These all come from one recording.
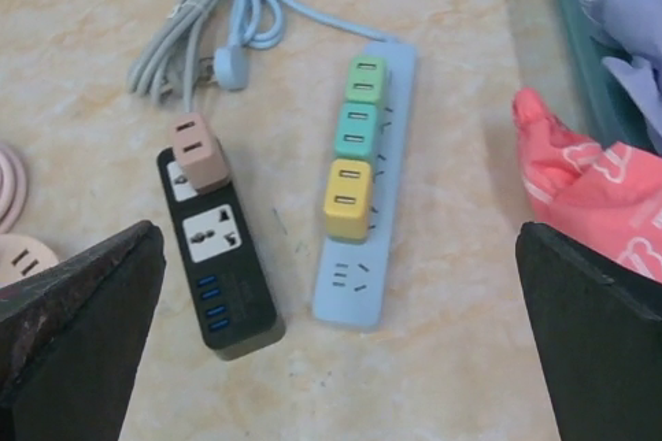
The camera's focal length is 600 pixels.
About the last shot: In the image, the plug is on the left.
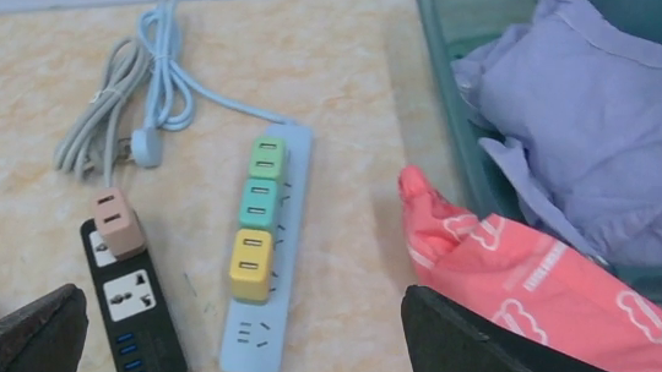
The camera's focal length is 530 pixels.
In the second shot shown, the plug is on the left.
